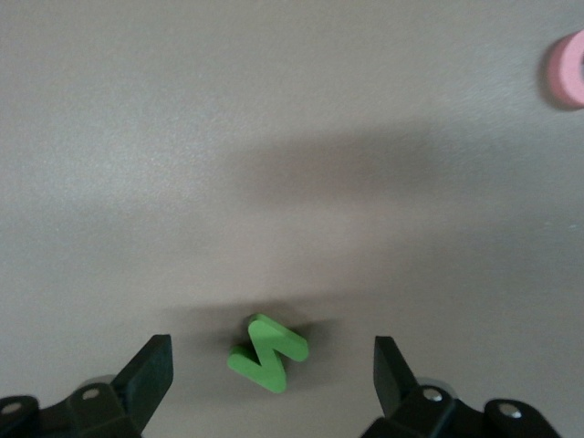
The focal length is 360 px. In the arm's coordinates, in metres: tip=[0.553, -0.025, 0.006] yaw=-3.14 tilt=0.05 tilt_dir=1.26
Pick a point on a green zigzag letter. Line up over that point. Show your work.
Green zigzag letter: pixel (270, 337)
Where the gripper would land: (273, 350)
Offset right in the picture ≈ -0.001 m
Offset up in the picture ≈ 0.007 m
Picture right, in the arm's axes = (cos(yaw), sin(yaw)) = (cos(-3.14), sin(-3.14)) = (-1.000, -0.002)
Picture up, in the arm's axes = (-sin(yaw), cos(yaw)) = (0.002, -1.000)
Move = offset right * picture right + offset up * picture up = -0.001 * (-1.000, -0.002) + 0.007 * (0.002, -1.000) = (0.001, -0.007) m
New position = tip + move = (0.553, -0.025) + (0.001, -0.007) = (0.554, -0.032) m
Length of the move = sqrt(0.001^2 + (-0.007)^2) = 0.007 m
Lined up to begin with (within 0.02 m)? 0.007 < 0.02, so yes
